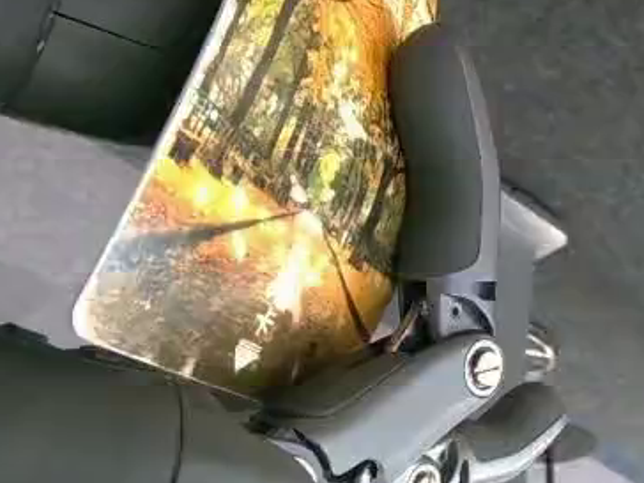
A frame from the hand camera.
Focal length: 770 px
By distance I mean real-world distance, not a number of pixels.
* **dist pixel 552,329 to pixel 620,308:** 17 centimeters
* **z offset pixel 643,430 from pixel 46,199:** 58 centimeters
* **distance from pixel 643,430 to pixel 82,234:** 161 centimeters
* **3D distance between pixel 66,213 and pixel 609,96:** 107 centimeters
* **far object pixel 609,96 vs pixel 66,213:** pixel 66,213
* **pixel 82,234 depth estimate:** 164 centimeters
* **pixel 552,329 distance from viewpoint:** 177 centimeters
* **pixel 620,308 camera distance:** 167 centimeters
